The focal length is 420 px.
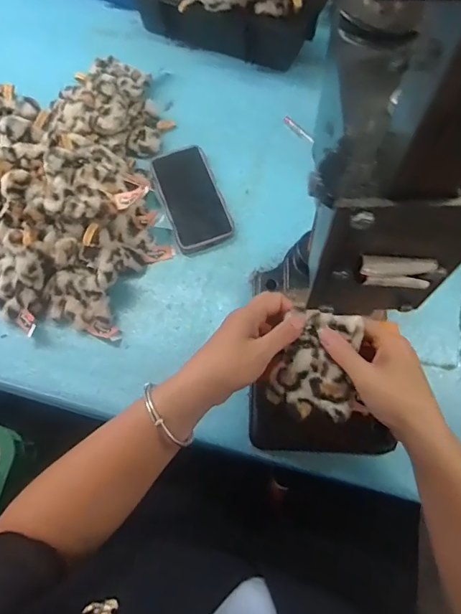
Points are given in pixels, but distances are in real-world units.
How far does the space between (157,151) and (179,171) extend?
5.1cm

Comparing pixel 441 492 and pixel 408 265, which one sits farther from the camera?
pixel 441 492

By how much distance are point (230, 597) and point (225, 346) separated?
193 mm

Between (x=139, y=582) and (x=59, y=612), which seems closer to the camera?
(x=59, y=612)

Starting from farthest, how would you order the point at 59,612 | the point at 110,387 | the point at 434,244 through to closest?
the point at 110,387 > the point at 59,612 > the point at 434,244

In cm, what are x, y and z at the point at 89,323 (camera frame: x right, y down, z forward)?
(-18.0, 2.1, 54.6)

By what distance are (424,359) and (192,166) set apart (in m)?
0.416

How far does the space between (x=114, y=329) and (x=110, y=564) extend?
267mm

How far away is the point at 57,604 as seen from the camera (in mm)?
294

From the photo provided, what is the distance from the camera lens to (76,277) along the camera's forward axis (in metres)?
0.534

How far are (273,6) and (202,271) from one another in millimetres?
412

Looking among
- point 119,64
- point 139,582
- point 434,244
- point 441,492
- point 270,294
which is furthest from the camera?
point 119,64

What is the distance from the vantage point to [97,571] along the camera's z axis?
1.124 ft

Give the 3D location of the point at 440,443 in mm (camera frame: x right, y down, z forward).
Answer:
(178, 116, 358)

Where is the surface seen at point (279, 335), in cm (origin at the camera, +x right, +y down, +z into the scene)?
(4.6, 2.7, 39.6)

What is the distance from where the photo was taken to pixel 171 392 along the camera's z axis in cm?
38.0

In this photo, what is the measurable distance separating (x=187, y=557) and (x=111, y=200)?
0.402 meters

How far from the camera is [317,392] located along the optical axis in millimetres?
405

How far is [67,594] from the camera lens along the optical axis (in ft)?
1.004

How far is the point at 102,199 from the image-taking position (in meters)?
0.527

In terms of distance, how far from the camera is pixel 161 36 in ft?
2.451

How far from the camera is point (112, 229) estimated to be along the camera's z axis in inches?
21.76
